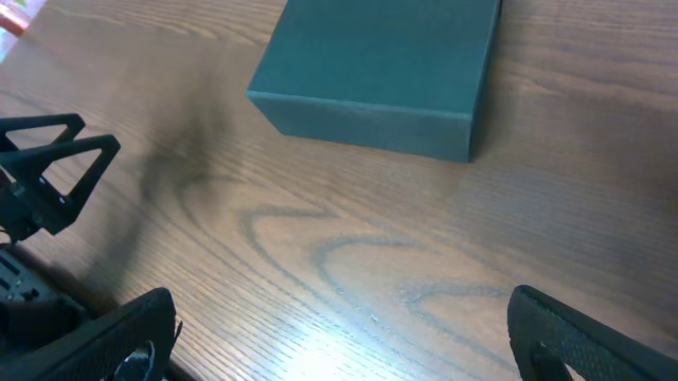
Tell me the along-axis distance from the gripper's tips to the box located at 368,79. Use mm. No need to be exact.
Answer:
224
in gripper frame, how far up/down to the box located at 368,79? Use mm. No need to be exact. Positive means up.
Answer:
35
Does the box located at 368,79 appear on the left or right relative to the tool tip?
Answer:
right
